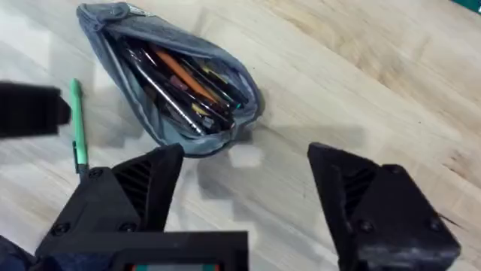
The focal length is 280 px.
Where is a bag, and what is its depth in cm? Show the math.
Location: (116, 19)
Edge pixels: (124, 94), (206, 40)
Apparent size = √((206 - 124)² + (94 - 40)²) = 98 px
Real size ≈ 10.2 cm
Depth = focal length · real size / apparent size = 280 · 10.2 / 98 = 29.1 cm
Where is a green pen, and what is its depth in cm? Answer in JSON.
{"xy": [76, 90], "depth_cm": 36.1}
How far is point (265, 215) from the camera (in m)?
0.370
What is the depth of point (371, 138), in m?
0.367
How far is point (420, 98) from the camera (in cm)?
36.5
